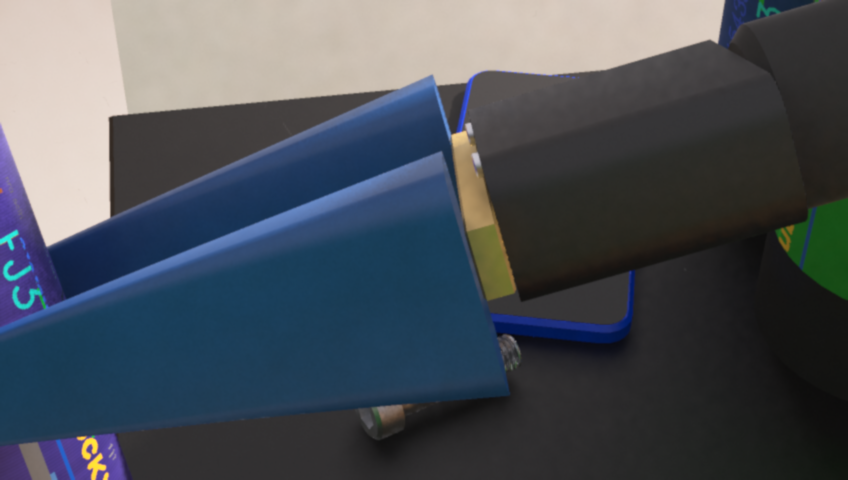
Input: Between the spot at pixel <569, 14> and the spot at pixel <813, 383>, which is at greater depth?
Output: the spot at pixel <569, 14>
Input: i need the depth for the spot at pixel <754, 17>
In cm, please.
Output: 49.7 centimetres
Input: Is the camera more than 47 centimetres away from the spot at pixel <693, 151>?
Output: no
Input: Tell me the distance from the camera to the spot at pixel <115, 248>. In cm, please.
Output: 34.1 centimetres
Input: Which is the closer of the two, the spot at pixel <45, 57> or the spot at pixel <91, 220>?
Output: the spot at pixel <91, 220>
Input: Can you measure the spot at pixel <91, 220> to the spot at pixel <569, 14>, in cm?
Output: 101.5 centimetres
